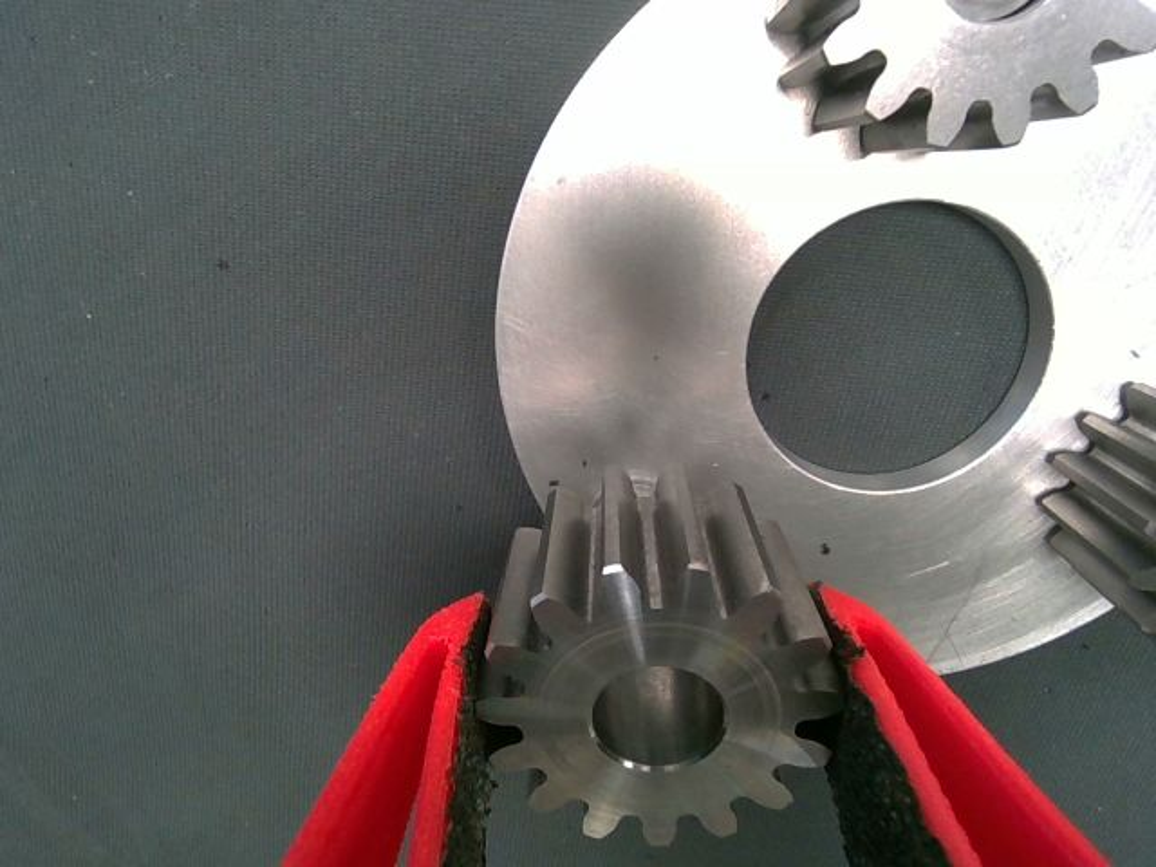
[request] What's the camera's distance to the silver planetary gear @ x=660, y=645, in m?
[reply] 0.077
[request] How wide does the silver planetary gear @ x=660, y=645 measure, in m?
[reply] 0.040
